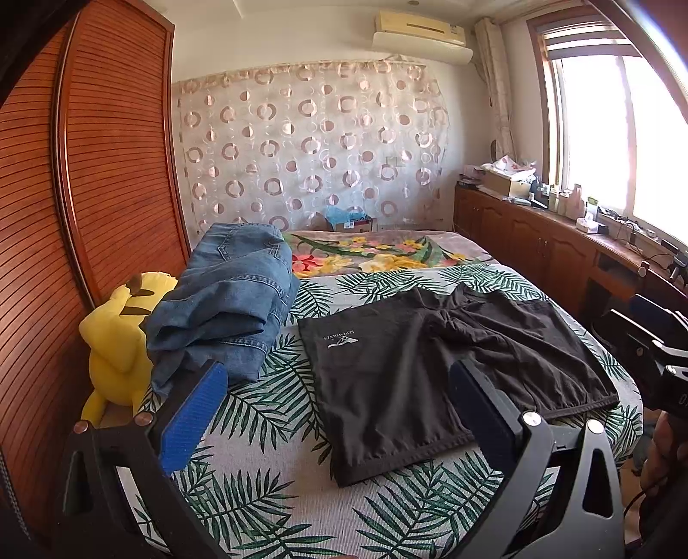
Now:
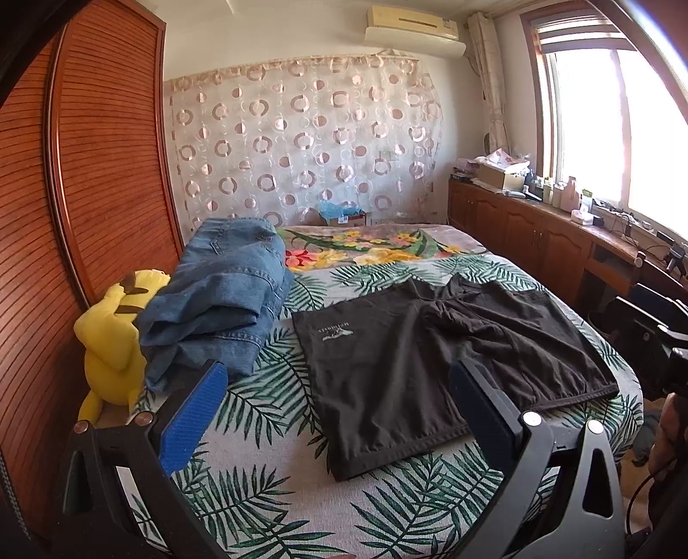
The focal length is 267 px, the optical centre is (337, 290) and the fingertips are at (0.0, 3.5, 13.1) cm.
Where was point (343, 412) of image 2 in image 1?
[347, 420]
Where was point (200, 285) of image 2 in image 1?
[208, 292]
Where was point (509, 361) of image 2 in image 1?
[511, 372]
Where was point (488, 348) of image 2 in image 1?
[491, 358]
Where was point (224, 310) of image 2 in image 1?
[232, 317]
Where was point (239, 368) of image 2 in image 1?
[245, 374]
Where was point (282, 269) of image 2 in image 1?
[289, 276]
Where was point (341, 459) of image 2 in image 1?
[345, 466]
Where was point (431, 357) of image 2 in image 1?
[435, 367]
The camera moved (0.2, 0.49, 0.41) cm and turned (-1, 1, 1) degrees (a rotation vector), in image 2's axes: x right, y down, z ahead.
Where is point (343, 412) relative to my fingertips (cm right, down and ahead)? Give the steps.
Same point in image 1: (347, 420)
Lens distortion: small
With the camera's turn undone = (347, 420) rotated by (1, -1, -1) degrees = (344, 414)
Parallax in y = 414 − 412 = 2 px, too small to triangulate
Depth by eye ≈ 22.5 cm
Right of the camera ≈ 0.5 cm
Down from the camera ≈ 11.1 cm
From the fingertips = (right, down, depth) − fingertips = (0.5, 11.1, 22.5) − (0.0, 3.5, 13.1) = (0.5, 7.6, 9.4) cm
Between the fingers? no
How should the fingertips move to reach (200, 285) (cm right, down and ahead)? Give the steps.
Same point in image 1: (208, 292)
Lens distortion: small
With the camera's turn undone = (208, 292) rotated by (1, -1, -1) degrees = (202, 290)
Parallax in y = 290 − 285 = 5 px, too small to triangulate
Depth by eye ≈ 24.5 cm
Right of the camera ≈ -13.9 cm
Down from the camera ≈ -0.5 cm
From the fingertips = (right, down, depth) − fingertips = (-13.9, -0.5, 24.5) − (0.0, 3.5, 13.1) = (-13.9, -4.0, 11.4) cm
Between the fingers? no
